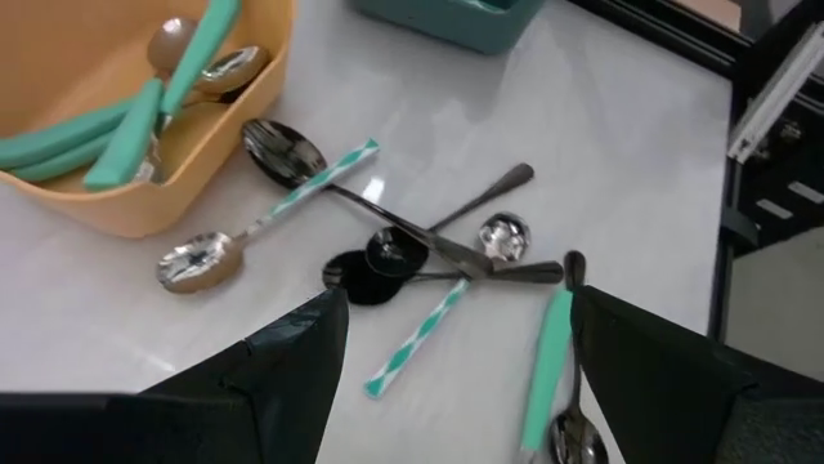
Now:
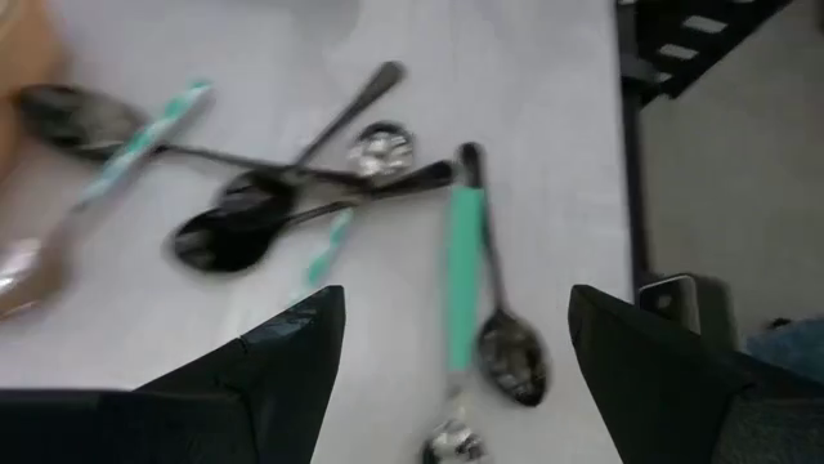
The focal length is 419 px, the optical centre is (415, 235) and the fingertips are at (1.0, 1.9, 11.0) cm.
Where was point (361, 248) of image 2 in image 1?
[468, 316]
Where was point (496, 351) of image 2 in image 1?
[565, 445]
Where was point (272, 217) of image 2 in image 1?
[404, 269]
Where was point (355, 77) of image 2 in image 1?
[493, 168]
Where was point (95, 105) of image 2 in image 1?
[295, 143]
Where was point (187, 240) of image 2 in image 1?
[330, 268]
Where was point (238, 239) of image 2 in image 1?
[371, 279]
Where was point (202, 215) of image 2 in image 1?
[350, 252]
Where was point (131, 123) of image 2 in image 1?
[319, 163]
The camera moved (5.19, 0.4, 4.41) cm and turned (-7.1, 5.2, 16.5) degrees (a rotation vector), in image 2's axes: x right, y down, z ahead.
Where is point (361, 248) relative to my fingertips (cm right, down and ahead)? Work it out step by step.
In image 1: (468, 316)
Lens distortion: small
Without the rotation = (468, 316) rotated by (7.1, -5.2, -16.5) degrees = (443, 251)
Parallax in x = 443 - 361 = 82 px
Pixels from centre = 443 - 415 = 28 px
Depth = (focal length * move right - pixels from centre * move ahead) / parallax = (419 * 5.19 - 28 * 4.41) / 82 = (2174.61 - 123.48) / 82 = 2051.13 / 82 = 25.0 cm
Right of the camera = (x - centre x) * depth / focal length = (361 - 415) * 25.0 / 419 = -3.2 cm
Down from the camera = (y - centre y) * depth / focal length = (248 - 235) * 25.0 / 419 = 0.8 cm
Offset = (right, down, depth) - fingertips = (-3.2, 0.8, 25.0) - (1.0, 1.9, 11.0) = (-4.2, -1.1, 14.0) cm
Would the fingertips close on that exact spot? no
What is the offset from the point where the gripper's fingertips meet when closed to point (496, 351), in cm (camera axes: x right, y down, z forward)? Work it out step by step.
In image 1: (565, 445)
Lens distortion: small
Without the rotation = (565, 445) rotated by (7.1, -5.2, -16.5) degrees = (560, 338)
Parallax in x = 560 - 496 = 64 px
Pixels from centre = 560 - 415 = 145 px
Depth = (focal length * move right - pixels from centre * move ahead) / parallax = (419 * 5.19 - 145 * 4.41) / 64 = (2174.61 - 639.45) / 64 = 1535.16 / 64 = 24.0 cm
Right of the camera = (x - centre x) * depth / focal length = (496 - 415) * 24.0 / 419 = 4.6 cm
Down from the camera = (y - centre y) * depth / focal length = (351 - 235) * 24.0 / 419 = 6.6 cm
Offset = (right, down, depth) - fingertips = (4.6, 6.6, 24.0) - (1.0, 1.9, 11.0) = (3.6, 4.7, 13.0) cm
Would the fingertips close on that exact spot? no
